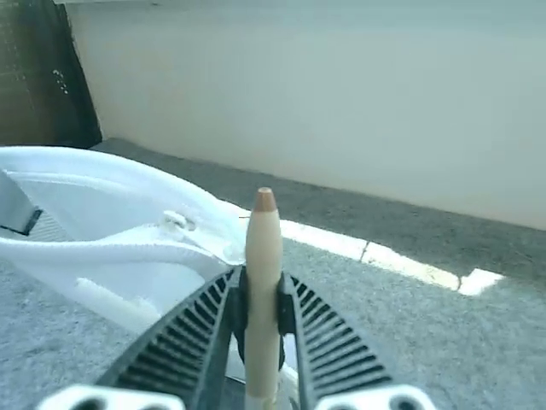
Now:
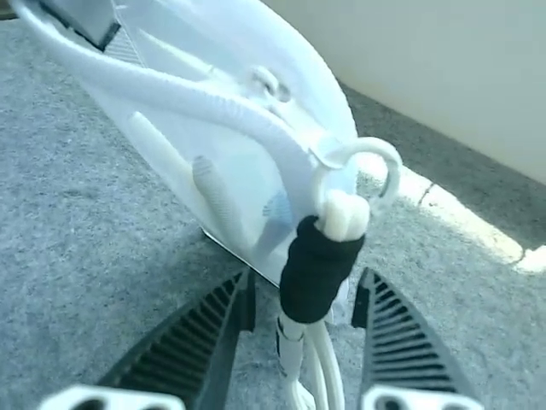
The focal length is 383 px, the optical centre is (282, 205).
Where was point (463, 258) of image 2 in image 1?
[408, 302]
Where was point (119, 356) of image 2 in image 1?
out of view
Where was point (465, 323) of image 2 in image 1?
[422, 363]
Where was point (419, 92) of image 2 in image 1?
[335, 167]
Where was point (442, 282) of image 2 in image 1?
[394, 330]
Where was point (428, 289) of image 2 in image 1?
[383, 341]
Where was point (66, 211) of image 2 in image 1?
[31, 370]
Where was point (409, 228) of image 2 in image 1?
[356, 289]
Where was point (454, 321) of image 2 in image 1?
[412, 364]
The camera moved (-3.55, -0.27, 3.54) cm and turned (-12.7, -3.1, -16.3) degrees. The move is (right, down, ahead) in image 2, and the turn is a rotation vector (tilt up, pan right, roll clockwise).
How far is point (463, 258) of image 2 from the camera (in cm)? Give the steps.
Match in image 1: (408, 302)
Lens distortion: small
With the camera's turn undone = (408, 302) rotated by (12.7, 3.1, 16.3) degrees = (406, 250)
Shift in x = 406 - 463 = -57 px
Pixels from centre = 406 - 282 = 124 px
Depth = (focal length · move right - pixels from centre · move ahead) / shift = (383 · (-3.55) - 124 · 3.54) / (-57) = (-1359.65 - 438.96) / (-57) = -1798.61 / (-57) = 31.6 cm
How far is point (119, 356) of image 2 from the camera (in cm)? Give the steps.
Match in image 1: out of view, so can't triangulate
Estimated depth ≈ 22.4 cm
